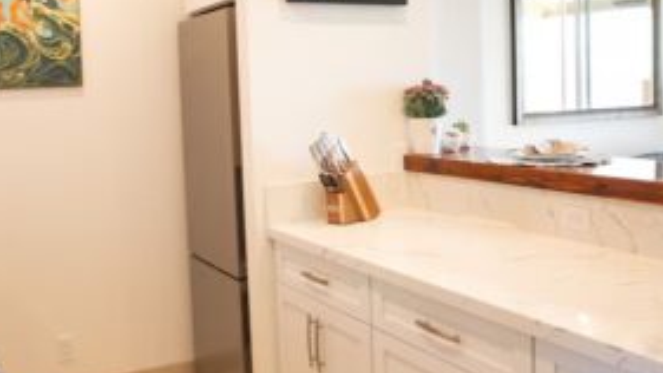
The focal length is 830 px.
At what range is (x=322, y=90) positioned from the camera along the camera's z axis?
3.20m

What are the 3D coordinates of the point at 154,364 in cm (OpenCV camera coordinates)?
(-82, 83, 394)

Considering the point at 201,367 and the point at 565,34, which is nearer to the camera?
the point at 201,367

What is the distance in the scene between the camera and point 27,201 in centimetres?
365

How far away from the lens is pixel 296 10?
10.2 ft

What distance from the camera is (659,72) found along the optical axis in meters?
5.62

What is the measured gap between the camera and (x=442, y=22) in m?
3.60

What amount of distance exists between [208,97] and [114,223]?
826 mm

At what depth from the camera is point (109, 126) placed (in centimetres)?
376

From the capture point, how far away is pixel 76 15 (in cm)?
364

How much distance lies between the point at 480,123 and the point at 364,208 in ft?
3.36

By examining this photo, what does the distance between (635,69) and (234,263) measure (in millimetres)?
3455

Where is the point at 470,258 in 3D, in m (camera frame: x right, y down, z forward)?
(0.40, 0.20, 2.37)

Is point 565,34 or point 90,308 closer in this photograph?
point 90,308

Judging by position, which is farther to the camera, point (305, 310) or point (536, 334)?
point (305, 310)

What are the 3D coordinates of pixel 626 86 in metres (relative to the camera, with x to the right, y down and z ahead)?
(1.97, -0.67, 5.47)

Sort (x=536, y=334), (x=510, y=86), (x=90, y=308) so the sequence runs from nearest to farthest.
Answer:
(x=536, y=334), (x=90, y=308), (x=510, y=86)

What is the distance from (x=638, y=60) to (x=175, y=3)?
3259mm

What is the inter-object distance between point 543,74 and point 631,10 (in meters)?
0.92

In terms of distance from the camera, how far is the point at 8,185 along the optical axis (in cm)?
361

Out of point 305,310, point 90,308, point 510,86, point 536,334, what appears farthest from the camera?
point 510,86

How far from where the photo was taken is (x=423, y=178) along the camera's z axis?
129 inches

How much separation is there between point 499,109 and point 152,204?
2.21 m
